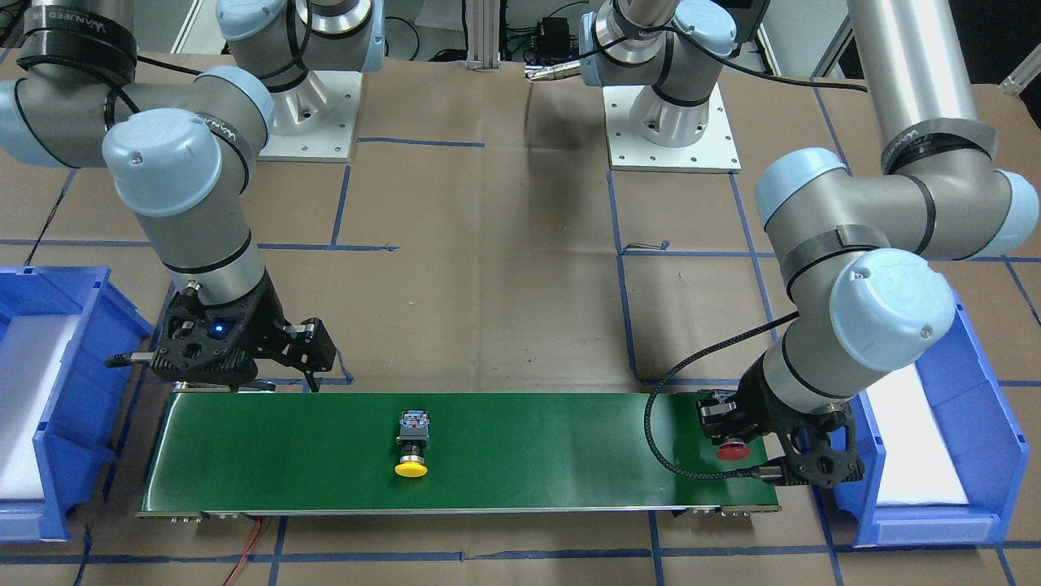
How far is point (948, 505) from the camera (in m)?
0.775
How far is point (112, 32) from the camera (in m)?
0.512
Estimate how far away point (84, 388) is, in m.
0.732
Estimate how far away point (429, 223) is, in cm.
99.5
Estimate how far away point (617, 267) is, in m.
0.974
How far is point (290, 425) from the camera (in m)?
0.741
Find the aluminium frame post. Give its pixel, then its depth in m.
(483, 17), 1.089 m
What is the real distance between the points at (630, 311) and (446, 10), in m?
1.907
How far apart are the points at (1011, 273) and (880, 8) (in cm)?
75.5
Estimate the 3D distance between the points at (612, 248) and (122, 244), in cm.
82.3
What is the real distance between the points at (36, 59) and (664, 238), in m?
0.848
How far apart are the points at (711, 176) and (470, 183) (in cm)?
46.0
